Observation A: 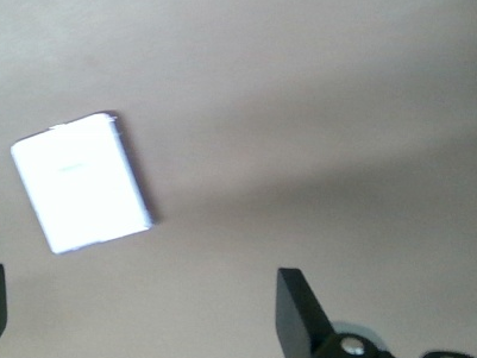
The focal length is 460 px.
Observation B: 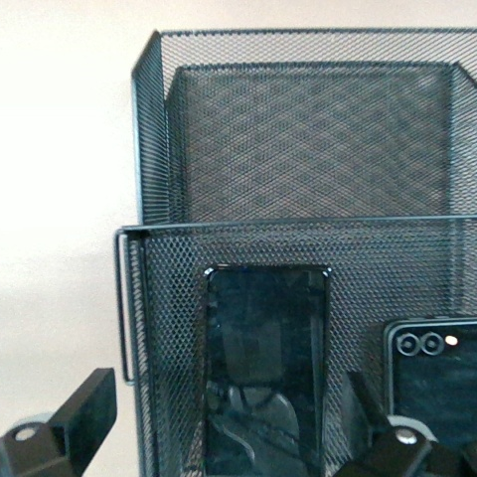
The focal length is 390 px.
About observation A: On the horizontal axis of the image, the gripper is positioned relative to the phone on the right.
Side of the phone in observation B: right.
